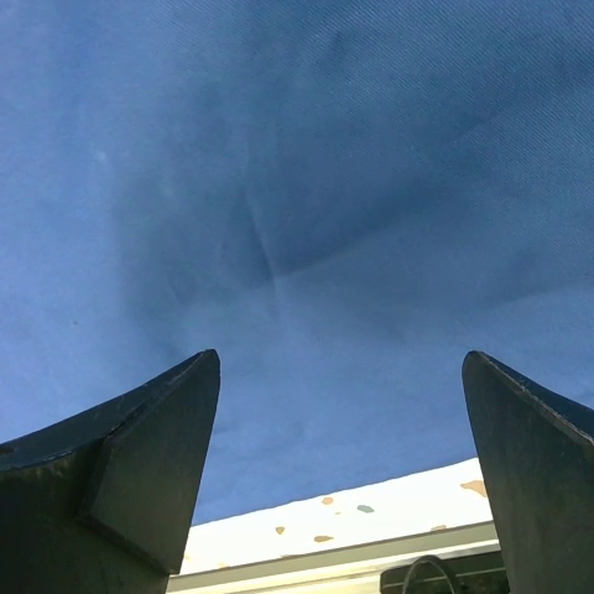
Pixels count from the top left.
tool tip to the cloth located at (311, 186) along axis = 4 centimeters
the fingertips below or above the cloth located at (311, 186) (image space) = below
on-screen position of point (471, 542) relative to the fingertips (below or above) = below
